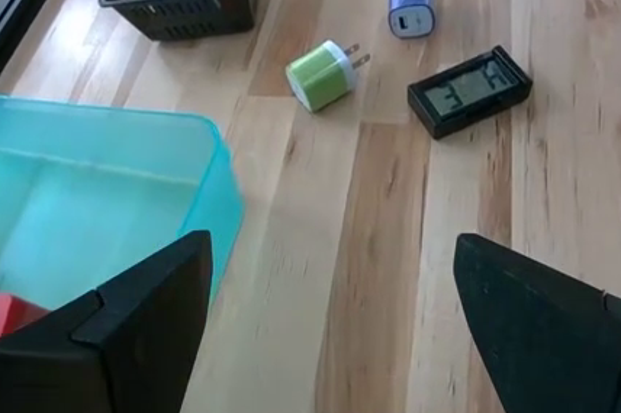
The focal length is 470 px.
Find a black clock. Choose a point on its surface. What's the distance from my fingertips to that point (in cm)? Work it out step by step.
Where the fingertips would meet: pixel (338, 263), depth ≈ 11.0 cm
Black clock: pixel (469, 90), depth ≈ 27.6 cm
Ahead = object depth − fingertip depth = 27.6 − 11.0 = 16.6 cm
Right of the fingertips ≈ 9.3 cm
Down from the fingertips ≈ -7.2 cm
Straight-line distance = √(ahead² + right² + down²) = √(16.6² + 9.3² + (-7.2)²) = 20.3 cm
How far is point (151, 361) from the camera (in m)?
0.071
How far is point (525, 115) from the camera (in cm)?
27.3
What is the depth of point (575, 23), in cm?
29.6
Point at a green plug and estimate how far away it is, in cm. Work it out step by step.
Pixel: (321, 73)
Edges: (295, 92), (350, 58)
Span in the image = √((350 − 295)² + (92 − 58)²) = 65 px
True span ≈ 4.0 cm
Distance = focal length × true span / span in the image = 470 × 4.0 / 65 = 28.9 cm
